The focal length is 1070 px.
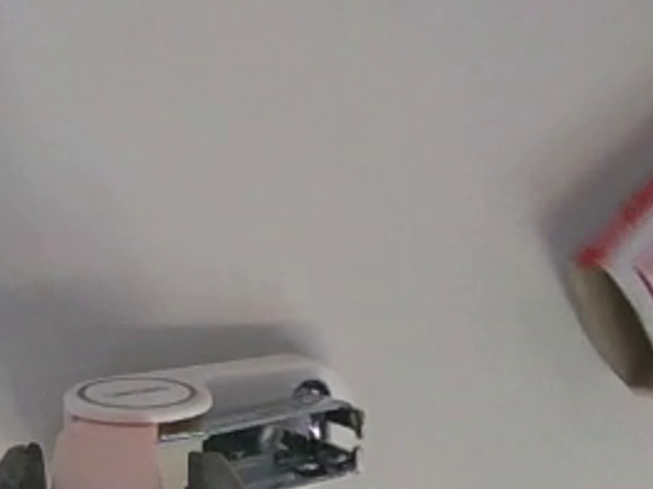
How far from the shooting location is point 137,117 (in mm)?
203

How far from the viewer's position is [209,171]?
0.21m

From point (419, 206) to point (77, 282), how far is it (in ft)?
0.26

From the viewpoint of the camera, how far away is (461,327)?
24.3 cm

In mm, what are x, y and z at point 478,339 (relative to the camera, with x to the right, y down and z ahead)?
(32, 22, 245)

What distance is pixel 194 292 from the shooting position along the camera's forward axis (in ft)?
0.69

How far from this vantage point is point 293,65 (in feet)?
0.72

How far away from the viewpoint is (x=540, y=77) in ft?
0.83

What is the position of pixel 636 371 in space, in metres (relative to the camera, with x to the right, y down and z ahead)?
(0.070, 0.030, 0.259)

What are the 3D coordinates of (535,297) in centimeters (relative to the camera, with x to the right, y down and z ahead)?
(4.6, 1.3, 25.3)

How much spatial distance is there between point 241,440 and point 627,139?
0.12 metres

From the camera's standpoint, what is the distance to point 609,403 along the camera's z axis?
0.871 ft

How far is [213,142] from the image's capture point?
211mm

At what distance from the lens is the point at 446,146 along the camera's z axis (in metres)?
0.24
